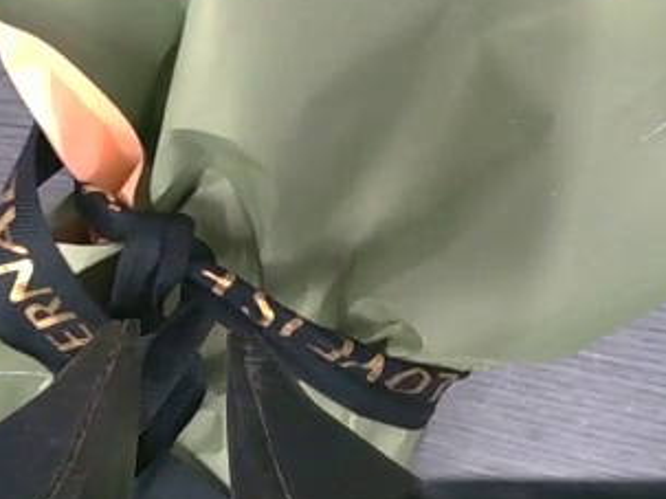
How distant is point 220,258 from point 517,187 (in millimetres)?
56

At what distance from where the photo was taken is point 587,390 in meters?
0.20

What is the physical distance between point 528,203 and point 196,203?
0.06 metres

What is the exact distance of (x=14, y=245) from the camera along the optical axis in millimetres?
154

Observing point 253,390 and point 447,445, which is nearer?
point 253,390

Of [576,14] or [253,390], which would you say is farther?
[576,14]

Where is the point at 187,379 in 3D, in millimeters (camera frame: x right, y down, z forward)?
(-29, 26, 168)

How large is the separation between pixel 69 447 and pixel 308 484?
0.03 m

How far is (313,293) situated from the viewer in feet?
0.55

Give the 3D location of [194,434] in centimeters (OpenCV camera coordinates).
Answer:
(-3.3, 4.4, 20.3)

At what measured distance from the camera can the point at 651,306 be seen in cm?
15.3

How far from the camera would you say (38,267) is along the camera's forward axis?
153 millimetres

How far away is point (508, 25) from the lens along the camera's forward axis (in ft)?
0.45

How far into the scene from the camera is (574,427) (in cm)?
20.6

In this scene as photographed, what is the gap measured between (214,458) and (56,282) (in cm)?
7.2

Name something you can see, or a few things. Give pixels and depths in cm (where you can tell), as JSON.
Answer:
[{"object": "bouquet", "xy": [522, 7], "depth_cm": 13.4}, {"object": "black ribbon", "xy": [64, 337]}]

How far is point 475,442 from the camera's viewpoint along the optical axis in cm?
21.5

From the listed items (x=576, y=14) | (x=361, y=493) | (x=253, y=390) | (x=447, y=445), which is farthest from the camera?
(x=447, y=445)
